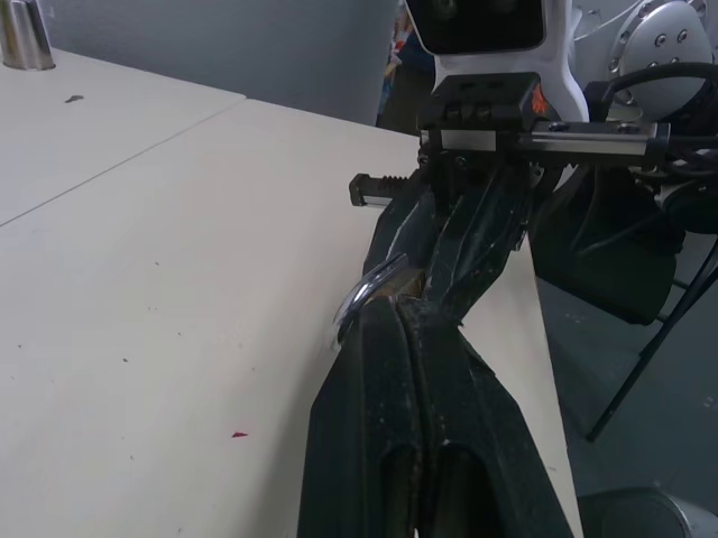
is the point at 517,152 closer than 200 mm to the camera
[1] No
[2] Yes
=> [2] Yes
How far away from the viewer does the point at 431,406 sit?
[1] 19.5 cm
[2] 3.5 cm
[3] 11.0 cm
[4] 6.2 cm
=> [4] 6.2 cm
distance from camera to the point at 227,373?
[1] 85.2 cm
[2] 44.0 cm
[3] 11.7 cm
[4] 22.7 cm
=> [4] 22.7 cm
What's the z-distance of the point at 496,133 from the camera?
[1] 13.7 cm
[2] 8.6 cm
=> [1] 13.7 cm
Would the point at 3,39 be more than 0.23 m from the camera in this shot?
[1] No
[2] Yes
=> [2] Yes
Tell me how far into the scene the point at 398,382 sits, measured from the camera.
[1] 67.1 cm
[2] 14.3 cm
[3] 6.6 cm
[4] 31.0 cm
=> [3] 6.6 cm
